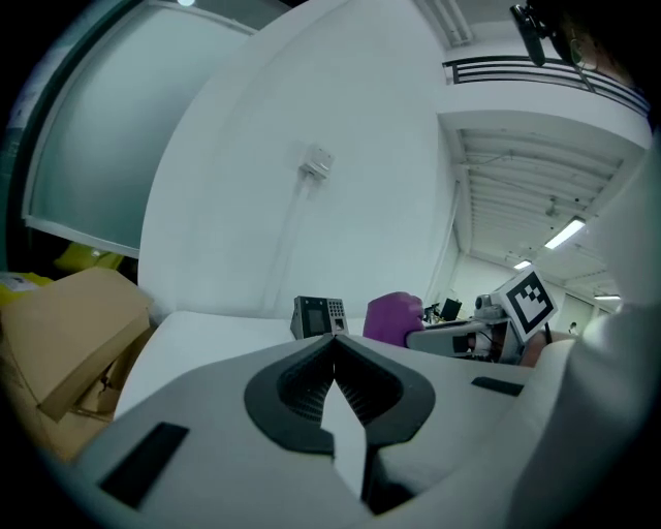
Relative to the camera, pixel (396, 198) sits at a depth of 77.0 centimeters.
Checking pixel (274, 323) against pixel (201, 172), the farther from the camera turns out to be pixel (274, 323).
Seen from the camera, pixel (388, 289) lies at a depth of 100.6 centimeters.
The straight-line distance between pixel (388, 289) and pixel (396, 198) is 58.0 centimeters.
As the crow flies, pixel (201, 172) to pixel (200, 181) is 2.1 centimeters.
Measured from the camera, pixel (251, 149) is 31.7 centimeters away.
